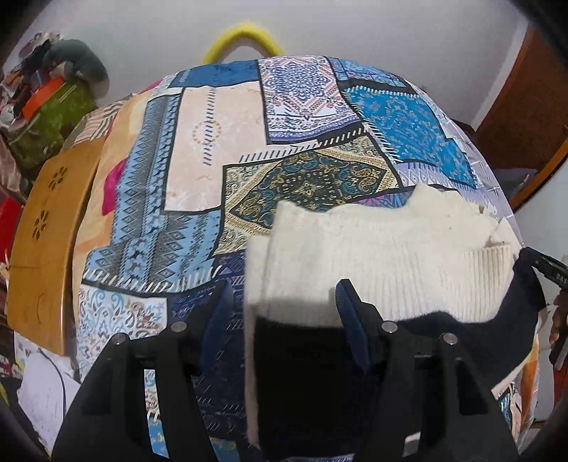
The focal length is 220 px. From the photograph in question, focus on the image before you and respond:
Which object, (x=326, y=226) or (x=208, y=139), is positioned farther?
(x=208, y=139)

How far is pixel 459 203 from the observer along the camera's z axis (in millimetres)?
214

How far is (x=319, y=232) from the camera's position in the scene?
6.27 inches

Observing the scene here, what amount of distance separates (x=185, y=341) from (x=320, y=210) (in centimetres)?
20.0

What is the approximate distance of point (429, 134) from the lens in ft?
1.22

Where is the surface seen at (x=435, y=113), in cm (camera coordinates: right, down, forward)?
(35.5, -27.3, 37.1)

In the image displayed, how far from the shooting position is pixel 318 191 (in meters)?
0.27

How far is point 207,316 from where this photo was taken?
0.270ft

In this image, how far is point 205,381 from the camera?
5.49 inches

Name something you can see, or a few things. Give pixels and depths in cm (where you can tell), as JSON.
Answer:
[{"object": "patchwork bedspread", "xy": [249, 149], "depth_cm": 34.2}, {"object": "wooden board", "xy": [46, 242]}]

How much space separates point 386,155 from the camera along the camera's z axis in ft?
0.90

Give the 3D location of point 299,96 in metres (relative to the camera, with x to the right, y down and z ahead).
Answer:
(0.028, -0.264, 0.375)

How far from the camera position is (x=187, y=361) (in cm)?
6.1

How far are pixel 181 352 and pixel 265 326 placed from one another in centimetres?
6.5

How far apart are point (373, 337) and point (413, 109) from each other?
1.701ft

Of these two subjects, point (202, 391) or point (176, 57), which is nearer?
point (202, 391)

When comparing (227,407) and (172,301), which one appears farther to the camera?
(172,301)

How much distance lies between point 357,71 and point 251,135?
325 millimetres
